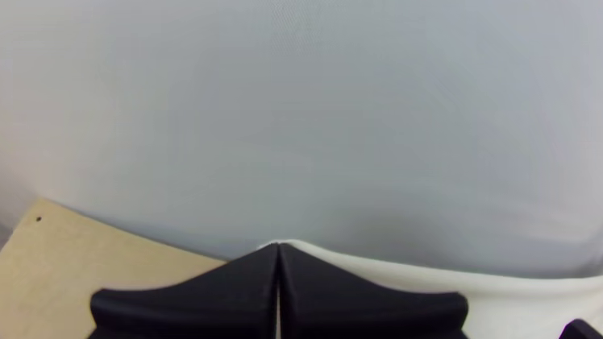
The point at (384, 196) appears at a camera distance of 0.197 m.
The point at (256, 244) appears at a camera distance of 0.232 m.
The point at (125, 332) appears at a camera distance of 0.035 m.
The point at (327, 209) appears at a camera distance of 0.206 m.
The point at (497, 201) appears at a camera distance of 0.200 m.
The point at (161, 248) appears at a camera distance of 0.215 m.
